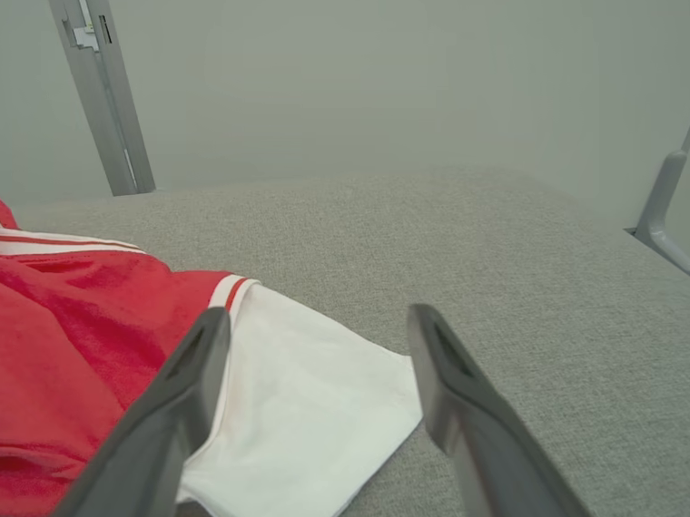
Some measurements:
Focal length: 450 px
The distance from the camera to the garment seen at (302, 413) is 20.1 cm.
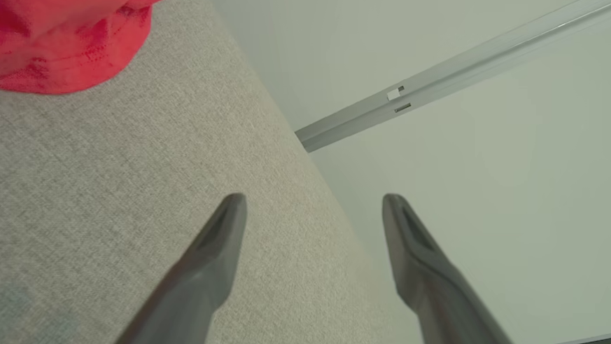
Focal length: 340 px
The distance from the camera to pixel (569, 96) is 68.4 cm.
